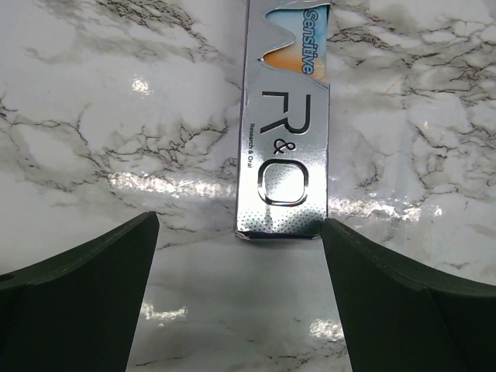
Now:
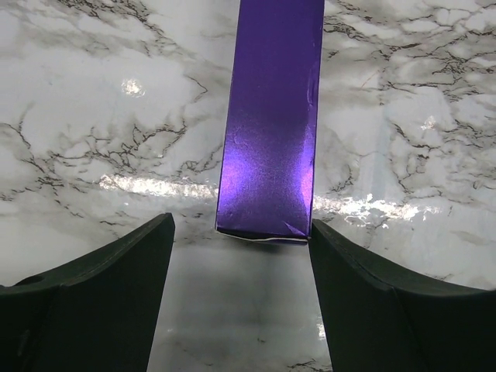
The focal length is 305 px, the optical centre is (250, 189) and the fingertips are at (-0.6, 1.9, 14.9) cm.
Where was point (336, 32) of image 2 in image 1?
[363, 41]
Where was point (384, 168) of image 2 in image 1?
[407, 166]
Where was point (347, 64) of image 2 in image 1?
[373, 71]
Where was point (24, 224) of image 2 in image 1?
[83, 213]
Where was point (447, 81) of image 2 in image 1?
[464, 88]
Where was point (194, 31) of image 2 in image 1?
[233, 39]
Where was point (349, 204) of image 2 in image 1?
[375, 199]
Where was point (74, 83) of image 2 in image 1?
[125, 86]
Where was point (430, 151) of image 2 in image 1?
[448, 151]
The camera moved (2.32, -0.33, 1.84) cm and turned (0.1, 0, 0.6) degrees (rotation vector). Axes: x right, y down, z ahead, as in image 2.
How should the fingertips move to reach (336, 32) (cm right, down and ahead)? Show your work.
Match in image 1: (363, 41)
Lens distortion: small
With the camera's turn undone = (363, 41) rotated by (-0.1, 0, -0.6) degrees = (361, 40)
Disparity in x = 361 - 336 = 25 px
Pixels from centre = 361 - 250 = 111 px
Depth = (focal length * move right - pixels from centre * move ahead) / disparity = (305 * 2.32 - 111 * 1.84) / 25 = (707.6 - 204.24) / 25 = 503.36 / 25 = 20.1 cm
Right of the camera: about 5.8 cm
Down from the camera: about -10.5 cm
Offset = (right, down, depth) - fingertips = (5.8, -10.5, 20.1) - (-0.6, 1.9, 14.9) = (6.4, -12.4, 5.2) cm
Between the fingers? no
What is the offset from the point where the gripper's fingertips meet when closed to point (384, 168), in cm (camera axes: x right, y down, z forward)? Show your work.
Match in image 1: (407, 166)
Lens distortion: small
With the camera's turn undone = (407, 166) rotated by (-0.1, 0, -0.6) degrees = (407, 165)
Disparity in x = 407 - 384 = 23 px
Pixels from centre = 407 - 250 = 157 px
Depth = (focal length * move right - pixels from centre * move ahead) / disparity = (305 * 2.32 - 157 * 1.84) / 23 = (707.6 - 288.88) / 23 = 418.72 / 23 = 18.2 cm
Right of the camera = (x - centre x) * depth / focal length = (384 - 250) * 18.2 / 305 = 8.0 cm
Down from the camera = (y - centre y) * depth / focal length = (168 - 189) * 18.2 / 305 = -1.3 cm
Offset = (right, down, depth) - fingertips = (8.0, -1.3, 18.2) - (-0.6, 1.9, 14.9) = (8.6, -3.2, 3.3) cm
Between the fingers? no
